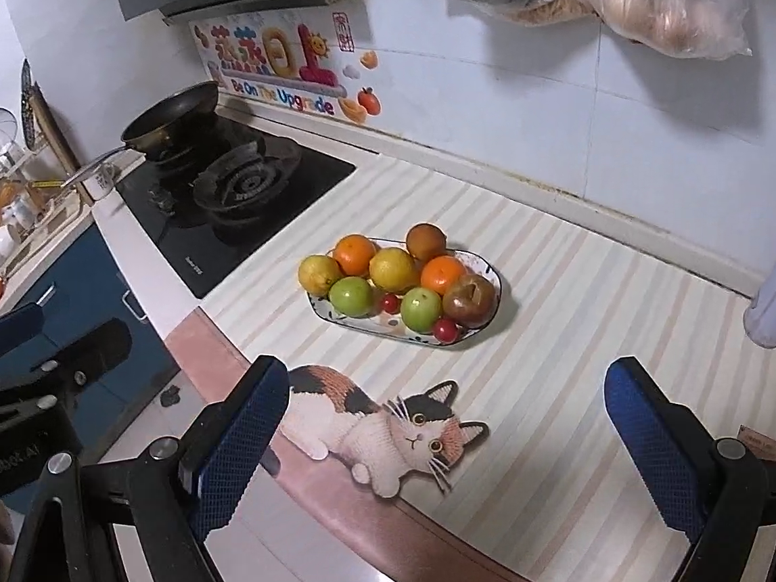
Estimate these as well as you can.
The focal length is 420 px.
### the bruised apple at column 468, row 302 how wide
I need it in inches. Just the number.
2.4

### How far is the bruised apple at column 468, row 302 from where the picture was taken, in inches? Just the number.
19.1

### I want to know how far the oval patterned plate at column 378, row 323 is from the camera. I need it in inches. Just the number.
21.7

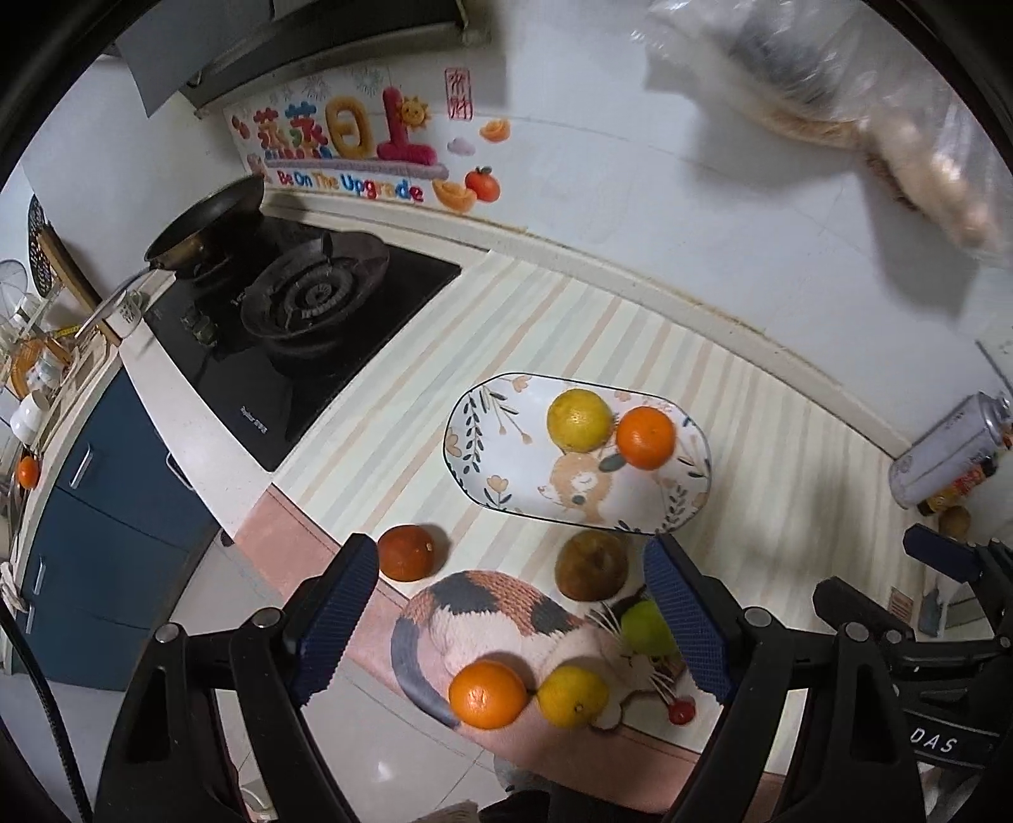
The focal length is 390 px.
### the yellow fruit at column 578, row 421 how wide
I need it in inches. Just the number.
2.6

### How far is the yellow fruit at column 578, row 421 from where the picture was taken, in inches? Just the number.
14.1

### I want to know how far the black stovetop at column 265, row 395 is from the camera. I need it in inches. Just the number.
17.9

